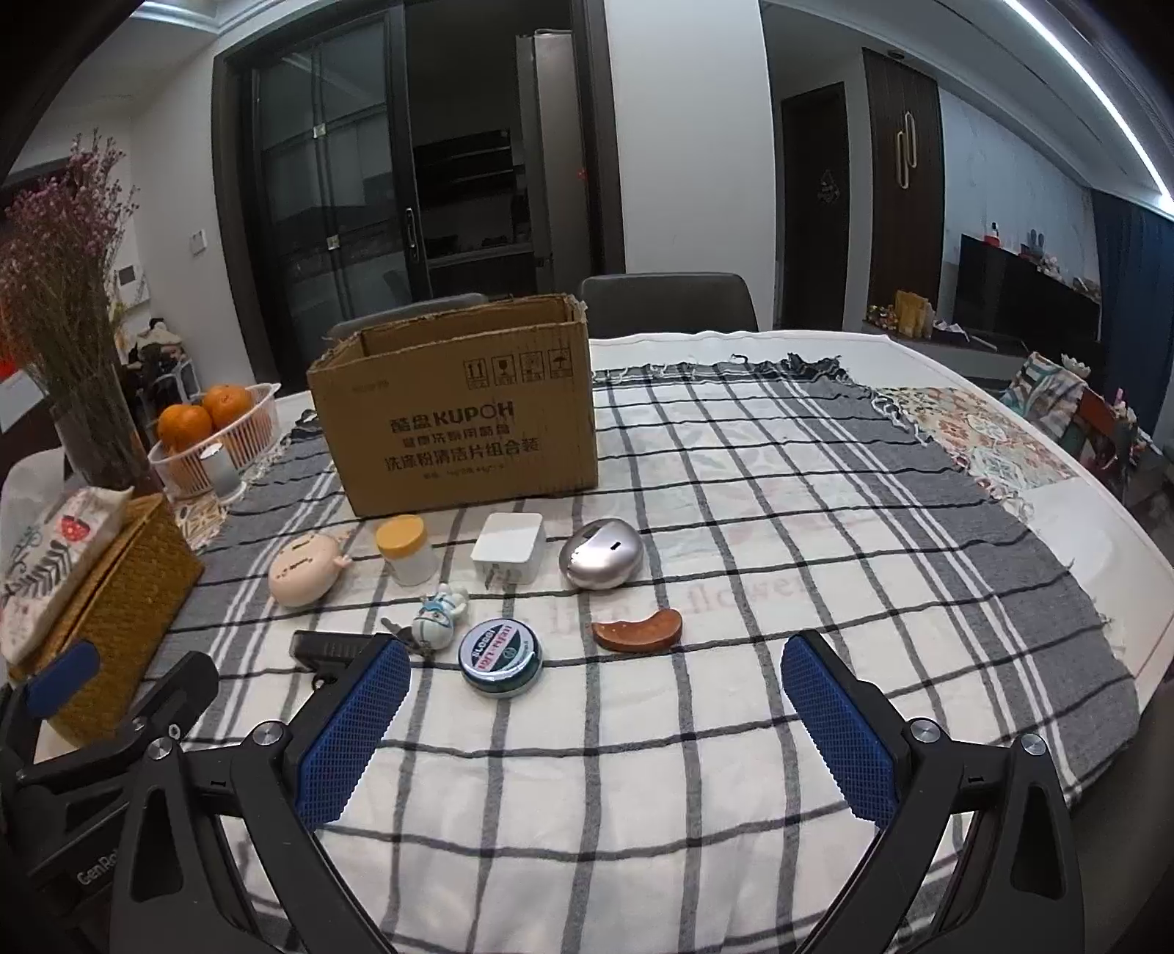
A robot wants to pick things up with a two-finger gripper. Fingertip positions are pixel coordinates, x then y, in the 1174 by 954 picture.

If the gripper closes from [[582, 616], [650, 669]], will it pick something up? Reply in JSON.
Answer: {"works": false, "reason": "slips"}

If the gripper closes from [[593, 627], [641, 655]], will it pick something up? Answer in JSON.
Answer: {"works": false, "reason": "finger_hits_object"}

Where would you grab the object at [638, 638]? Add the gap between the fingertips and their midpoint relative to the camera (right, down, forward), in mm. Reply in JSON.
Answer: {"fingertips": [[630, 611], [649, 666]], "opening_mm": 44, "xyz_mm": [28, 80, 267]}

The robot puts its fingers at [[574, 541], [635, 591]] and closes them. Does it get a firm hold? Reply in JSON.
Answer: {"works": true}

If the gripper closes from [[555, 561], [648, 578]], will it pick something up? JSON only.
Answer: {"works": true}

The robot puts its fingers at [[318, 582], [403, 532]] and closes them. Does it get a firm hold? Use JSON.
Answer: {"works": false, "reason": "finger_hits_object"}

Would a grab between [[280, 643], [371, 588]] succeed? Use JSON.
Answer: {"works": false, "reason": "misses"}

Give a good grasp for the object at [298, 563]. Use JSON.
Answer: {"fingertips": [[269, 609], [354, 553]]}

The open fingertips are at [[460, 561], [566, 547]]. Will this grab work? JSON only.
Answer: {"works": true}

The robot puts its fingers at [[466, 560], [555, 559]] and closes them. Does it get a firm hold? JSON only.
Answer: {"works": true}

